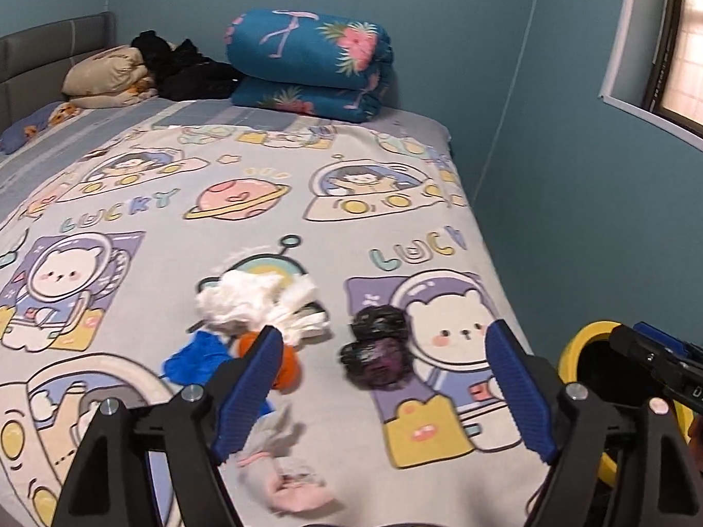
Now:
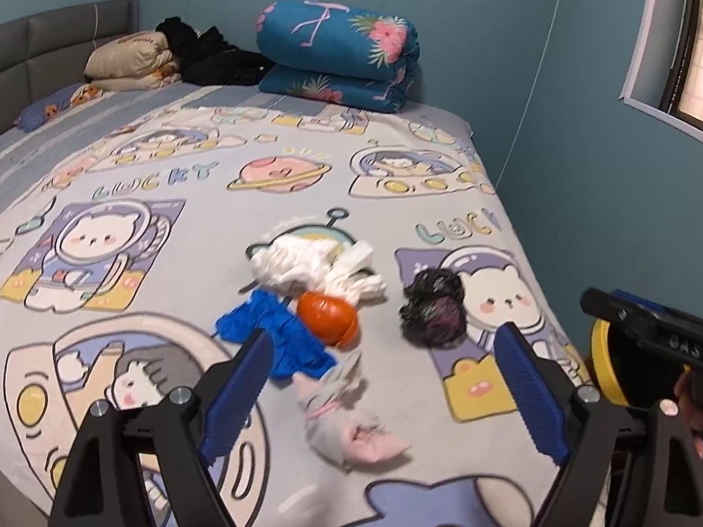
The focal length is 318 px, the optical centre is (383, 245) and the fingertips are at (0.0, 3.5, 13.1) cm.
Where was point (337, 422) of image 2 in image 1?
[261, 473]
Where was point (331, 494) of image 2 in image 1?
out of view
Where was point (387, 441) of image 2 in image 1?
[314, 491]
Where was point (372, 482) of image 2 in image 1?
[304, 526]
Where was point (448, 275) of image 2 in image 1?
[390, 314]
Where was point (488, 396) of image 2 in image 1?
[432, 441]
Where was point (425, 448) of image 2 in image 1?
[358, 496]
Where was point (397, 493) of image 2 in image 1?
out of view
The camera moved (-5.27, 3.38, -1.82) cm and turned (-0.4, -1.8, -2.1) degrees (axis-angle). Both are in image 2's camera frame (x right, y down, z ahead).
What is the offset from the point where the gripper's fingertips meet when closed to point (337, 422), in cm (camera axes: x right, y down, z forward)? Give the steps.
In image 1: (261, 473)
Lens distortion: too large to triangulate
Estimated depth: about 18.3 cm
Right of the camera: about -3.0 cm
Down from the camera: about 11.6 cm
Offset = (right, down, depth) - fingertips = (-3.0, 11.6, 18.3) - (0.0, 3.5, 13.1) = (-3.0, 8.1, 5.2) cm
Between the fingers? no
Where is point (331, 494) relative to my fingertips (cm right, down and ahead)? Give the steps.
In image 1: out of view, so can't triangulate
Estimated depth: about 16.7 cm
Right of the camera: about -3.6 cm
Down from the camera: about 17.2 cm
Offset = (right, down, depth) - fingertips = (-3.6, 17.2, 16.7) - (0.0, 3.5, 13.1) = (-3.6, 13.7, 3.6) cm
Between the fingers? no
